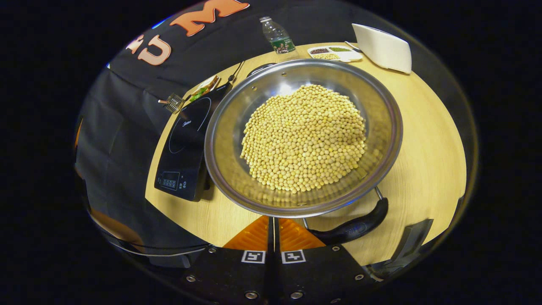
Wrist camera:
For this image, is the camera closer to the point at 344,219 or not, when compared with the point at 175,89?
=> Yes
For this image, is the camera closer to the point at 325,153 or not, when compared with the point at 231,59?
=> Yes
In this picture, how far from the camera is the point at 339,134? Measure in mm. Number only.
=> 161
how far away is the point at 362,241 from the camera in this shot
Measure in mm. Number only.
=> 109
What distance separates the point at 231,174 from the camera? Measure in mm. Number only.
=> 179
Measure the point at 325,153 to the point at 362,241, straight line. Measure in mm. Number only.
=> 145
